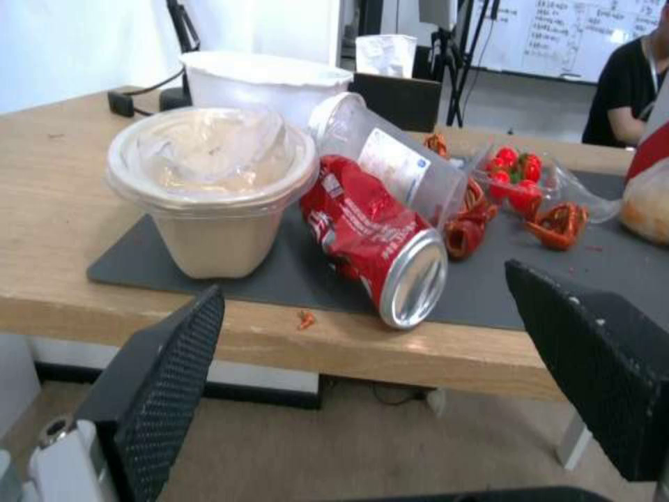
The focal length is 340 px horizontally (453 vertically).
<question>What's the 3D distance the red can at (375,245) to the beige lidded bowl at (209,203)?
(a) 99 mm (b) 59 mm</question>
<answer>(a) 99 mm</answer>
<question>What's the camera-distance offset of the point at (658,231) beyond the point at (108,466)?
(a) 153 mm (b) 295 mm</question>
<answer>(b) 295 mm</answer>
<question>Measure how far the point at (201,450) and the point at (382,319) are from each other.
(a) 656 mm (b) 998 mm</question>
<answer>(b) 998 mm</answer>
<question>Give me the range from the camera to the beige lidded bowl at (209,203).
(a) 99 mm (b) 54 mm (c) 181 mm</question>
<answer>(c) 181 mm</answer>
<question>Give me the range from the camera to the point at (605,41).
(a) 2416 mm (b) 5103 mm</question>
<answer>(a) 2416 mm</answer>
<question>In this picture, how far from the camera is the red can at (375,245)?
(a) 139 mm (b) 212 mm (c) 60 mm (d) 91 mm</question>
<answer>(b) 212 mm</answer>
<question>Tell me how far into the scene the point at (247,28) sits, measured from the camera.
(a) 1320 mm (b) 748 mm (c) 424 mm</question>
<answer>(b) 748 mm</answer>
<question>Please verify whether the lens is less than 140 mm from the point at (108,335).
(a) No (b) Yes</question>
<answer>(a) No</answer>
